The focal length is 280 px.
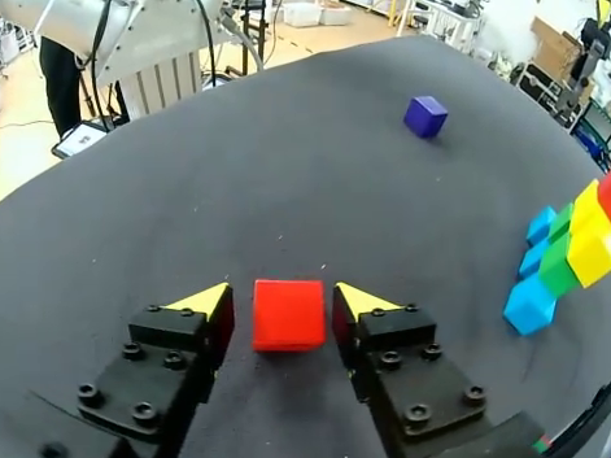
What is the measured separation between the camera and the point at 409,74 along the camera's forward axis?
1.064 feet

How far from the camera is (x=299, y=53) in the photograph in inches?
79.85

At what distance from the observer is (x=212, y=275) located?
14.7cm

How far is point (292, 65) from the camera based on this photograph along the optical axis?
290mm

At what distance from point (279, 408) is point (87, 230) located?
163mm

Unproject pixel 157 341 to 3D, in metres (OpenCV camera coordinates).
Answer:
(-0.044, 0.036, 0.070)

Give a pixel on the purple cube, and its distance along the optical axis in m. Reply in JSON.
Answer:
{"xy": [426, 116], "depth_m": 0.230}

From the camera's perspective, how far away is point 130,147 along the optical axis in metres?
0.189

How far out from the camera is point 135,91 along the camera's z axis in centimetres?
41.2

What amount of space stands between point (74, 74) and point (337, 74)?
1352 millimetres

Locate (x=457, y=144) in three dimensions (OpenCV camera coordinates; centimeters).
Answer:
(16.1, -8.2, 24.7)

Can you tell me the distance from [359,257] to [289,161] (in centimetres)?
8.9

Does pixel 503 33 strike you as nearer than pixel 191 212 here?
No

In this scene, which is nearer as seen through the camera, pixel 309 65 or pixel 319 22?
pixel 309 65

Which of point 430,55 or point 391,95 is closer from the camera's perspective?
point 391,95

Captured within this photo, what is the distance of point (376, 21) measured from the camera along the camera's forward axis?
3.046 meters

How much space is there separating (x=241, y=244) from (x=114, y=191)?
107mm

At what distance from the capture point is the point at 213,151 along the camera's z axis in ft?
0.647
